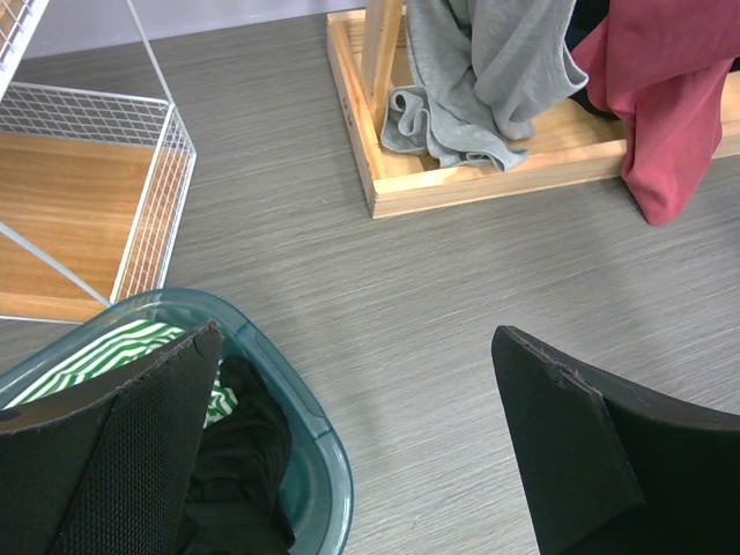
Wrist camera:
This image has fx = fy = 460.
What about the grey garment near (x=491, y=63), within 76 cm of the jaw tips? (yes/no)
yes
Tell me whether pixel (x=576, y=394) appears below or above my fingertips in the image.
below
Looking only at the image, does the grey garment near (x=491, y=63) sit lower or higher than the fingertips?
higher
